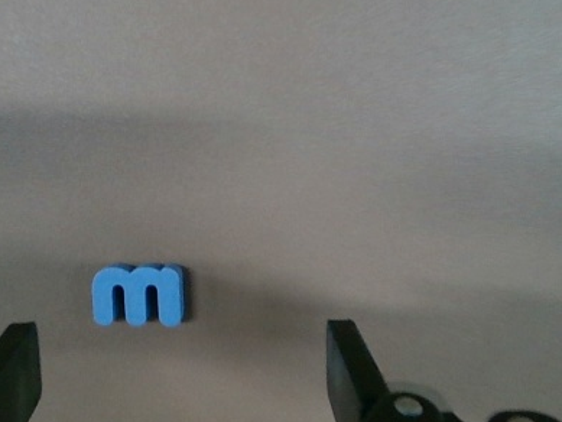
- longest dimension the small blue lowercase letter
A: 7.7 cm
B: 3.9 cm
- B
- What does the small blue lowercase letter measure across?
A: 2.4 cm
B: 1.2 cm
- A
